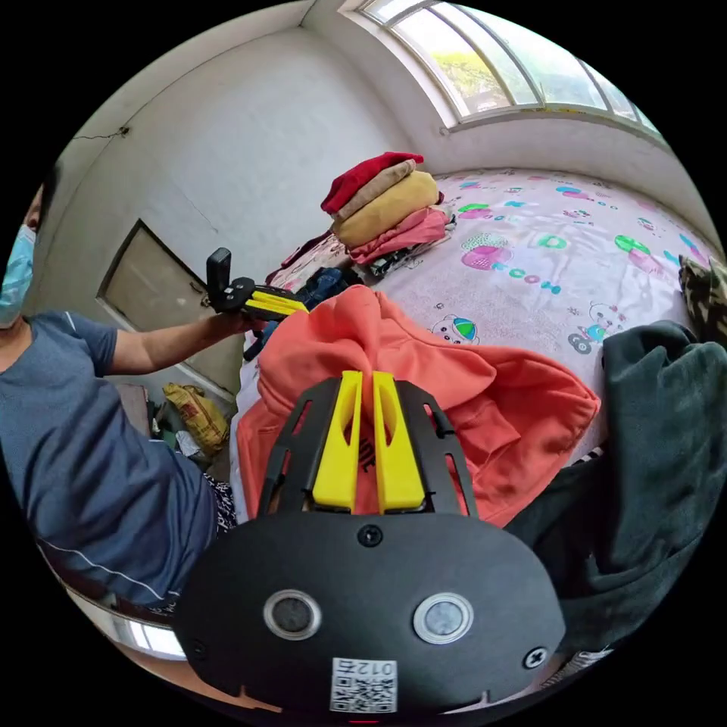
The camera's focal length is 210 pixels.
Give me the difference in range between the spot at pixel (273, 260) and the spot at pixel (438, 550), the first being farther. (in cm) Answer: 191.6 centimeters
Give me the difference in range between the spot at pixel (331, 259) and the spot at pixel (351, 191), the first being farther. (in cm) Answer: 57.4 centimeters
Give me the difference in range between the spot at pixel (345, 188) and the spot at pixel (528, 491), the first being farther. (in cm) Answer: 40.4 centimeters
Find the depth of the spot at pixel (292, 243). (in cm) Answer: 192.0 centimeters
Taking depth into account, what's the distance between the spot at pixel (345, 188) and the spot at pixel (351, 191) (cm)? Answer: 2.3 centimeters
